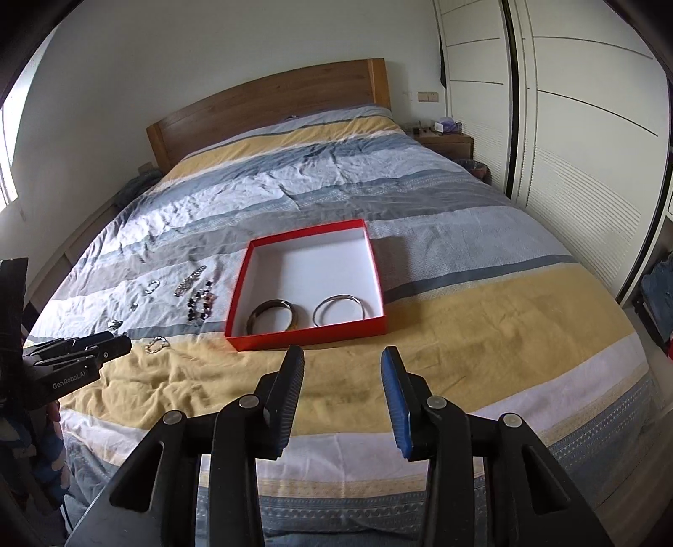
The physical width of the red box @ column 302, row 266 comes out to 21.9 cm.
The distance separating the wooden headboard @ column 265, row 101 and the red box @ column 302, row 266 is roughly 166.3 cm.
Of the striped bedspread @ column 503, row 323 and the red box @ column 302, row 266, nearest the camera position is the striped bedspread.
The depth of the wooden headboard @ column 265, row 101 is 141.0 cm.
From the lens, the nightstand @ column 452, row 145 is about 144.9 cm away.
